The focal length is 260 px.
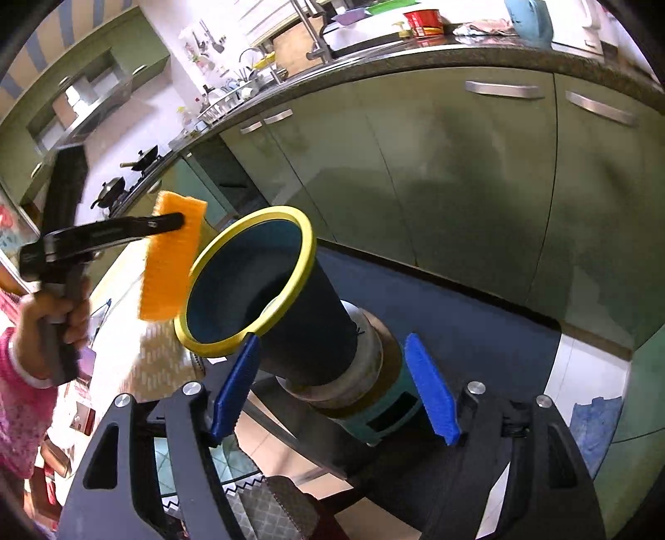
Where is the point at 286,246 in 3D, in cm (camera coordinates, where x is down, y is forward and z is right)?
(-4.1, 39.8, -6.7)

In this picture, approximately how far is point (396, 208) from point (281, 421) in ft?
2.771

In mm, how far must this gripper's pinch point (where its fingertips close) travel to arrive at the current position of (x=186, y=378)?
227

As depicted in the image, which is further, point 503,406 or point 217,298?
point 217,298

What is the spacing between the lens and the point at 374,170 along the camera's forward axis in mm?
630

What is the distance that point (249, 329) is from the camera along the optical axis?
237mm

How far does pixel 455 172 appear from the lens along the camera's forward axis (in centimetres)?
46.9

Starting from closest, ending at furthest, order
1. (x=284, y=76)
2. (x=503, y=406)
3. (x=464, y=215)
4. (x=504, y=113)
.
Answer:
(x=503, y=406) → (x=504, y=113) → (x=464, y=215) → (x=284, y=76)

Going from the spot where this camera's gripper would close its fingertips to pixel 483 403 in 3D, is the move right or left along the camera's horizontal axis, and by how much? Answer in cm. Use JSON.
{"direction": "right", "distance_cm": 4.7}

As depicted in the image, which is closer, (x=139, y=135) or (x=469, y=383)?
(x=469, y=383)

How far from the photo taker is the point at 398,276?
1018 mm

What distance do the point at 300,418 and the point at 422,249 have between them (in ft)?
2.386

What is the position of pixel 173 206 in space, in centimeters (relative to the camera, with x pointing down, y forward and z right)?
(-6.9, 22.3, -16.1)

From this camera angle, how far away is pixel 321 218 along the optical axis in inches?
41.49

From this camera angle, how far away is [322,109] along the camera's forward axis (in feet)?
1.785

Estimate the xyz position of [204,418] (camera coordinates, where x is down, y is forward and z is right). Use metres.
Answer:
(0.045, 0.063, -0.039)

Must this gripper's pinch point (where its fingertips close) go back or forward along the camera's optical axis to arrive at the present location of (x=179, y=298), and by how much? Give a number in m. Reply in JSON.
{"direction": "forward", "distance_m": 0.115}

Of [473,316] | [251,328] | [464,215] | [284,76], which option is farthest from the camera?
[284,76]

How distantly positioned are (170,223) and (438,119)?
18.46 inches

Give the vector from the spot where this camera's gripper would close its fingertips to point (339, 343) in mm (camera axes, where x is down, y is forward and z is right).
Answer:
(72, 256, 14)

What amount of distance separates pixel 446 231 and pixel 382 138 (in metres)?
0.300

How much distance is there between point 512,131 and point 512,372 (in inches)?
26.69

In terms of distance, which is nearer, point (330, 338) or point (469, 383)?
point (469, 383)

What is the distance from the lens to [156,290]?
0.222 m

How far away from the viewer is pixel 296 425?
80.9cm

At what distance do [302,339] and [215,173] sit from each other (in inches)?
58.78

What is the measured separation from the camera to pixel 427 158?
1.596 ft
